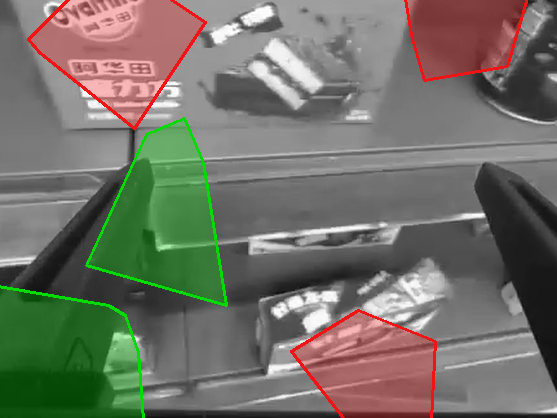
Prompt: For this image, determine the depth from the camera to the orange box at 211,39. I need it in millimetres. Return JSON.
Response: {"answer_mm": 203}

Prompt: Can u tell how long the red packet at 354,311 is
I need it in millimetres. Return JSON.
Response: {"answer_mm": 236}

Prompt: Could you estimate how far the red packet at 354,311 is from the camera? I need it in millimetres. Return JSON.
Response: {"answer_mm": 503}

